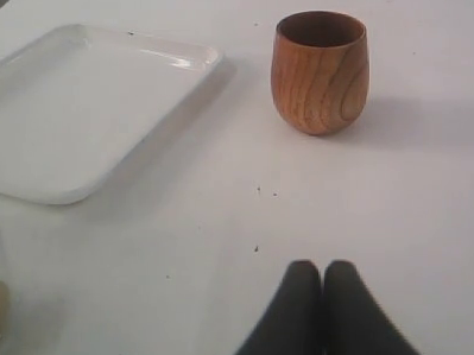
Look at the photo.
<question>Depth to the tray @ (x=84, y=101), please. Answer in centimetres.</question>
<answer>That's 49.4 cm.</answer>
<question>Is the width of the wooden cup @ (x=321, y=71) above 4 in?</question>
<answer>nope</answer>
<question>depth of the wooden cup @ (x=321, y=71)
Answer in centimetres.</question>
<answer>Looks like 41.6 cm.</answer>
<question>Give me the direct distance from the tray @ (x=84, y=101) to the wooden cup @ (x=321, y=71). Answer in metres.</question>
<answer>0.212 m</answer>
